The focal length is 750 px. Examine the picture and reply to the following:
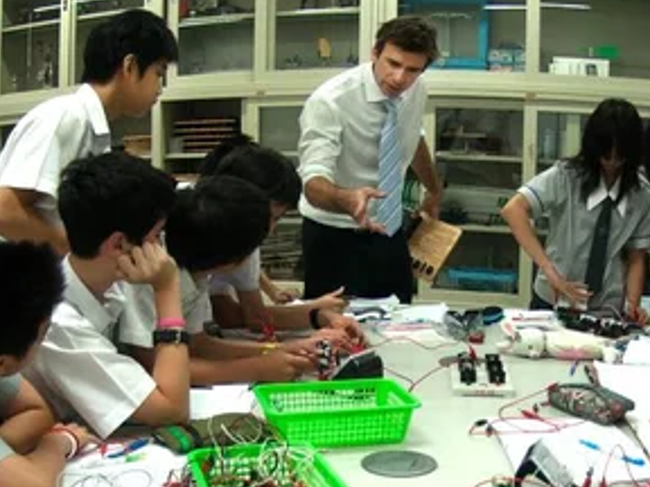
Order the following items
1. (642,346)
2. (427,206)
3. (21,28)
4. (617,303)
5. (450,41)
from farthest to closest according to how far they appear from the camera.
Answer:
(21,28)
(450,41)
(427,206)
(617,303)
(642,346)

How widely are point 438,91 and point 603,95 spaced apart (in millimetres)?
846

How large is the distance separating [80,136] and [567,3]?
2.82 metres

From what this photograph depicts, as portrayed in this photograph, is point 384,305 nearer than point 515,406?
No

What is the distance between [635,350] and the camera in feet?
6.27

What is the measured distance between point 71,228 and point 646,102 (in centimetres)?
295

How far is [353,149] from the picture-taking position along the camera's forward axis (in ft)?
9.15

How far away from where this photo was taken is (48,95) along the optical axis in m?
4.95

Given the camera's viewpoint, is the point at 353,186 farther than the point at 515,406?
Yes

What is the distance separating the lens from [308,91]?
13.4 ft

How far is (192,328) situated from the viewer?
2.07m

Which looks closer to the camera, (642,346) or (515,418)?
(515,418)

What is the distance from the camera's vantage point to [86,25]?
4.82 meters

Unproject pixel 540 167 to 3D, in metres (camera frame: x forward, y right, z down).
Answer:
(3.79, 1.12, -0.40)

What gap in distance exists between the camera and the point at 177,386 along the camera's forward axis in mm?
1567

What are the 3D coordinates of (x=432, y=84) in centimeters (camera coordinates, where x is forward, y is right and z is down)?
(386, 56, -83)

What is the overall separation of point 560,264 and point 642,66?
180cm

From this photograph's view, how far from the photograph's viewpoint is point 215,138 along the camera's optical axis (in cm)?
445

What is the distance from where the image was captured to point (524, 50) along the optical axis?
3800 mm

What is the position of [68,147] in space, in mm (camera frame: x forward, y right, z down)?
(2019, -628, -243)

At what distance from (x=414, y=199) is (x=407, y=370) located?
1865 mm

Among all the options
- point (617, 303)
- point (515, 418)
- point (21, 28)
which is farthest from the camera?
point (21, 28)

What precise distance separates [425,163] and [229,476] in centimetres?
203
